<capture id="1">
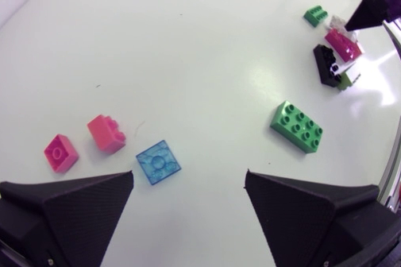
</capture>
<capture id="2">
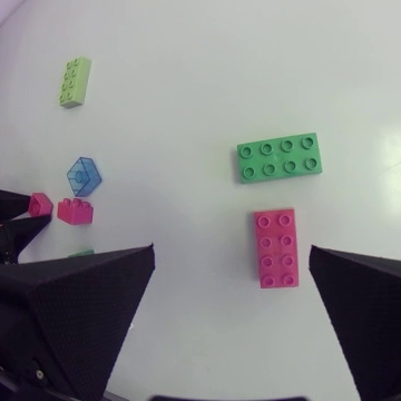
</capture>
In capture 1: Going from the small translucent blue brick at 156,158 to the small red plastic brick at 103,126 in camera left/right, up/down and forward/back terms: 0.051 m left, 0.029 m up and 0.005 m back.
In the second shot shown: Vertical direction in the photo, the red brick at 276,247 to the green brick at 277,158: up.
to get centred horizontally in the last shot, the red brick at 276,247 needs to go left.
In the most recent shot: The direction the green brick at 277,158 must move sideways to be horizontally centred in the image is left.
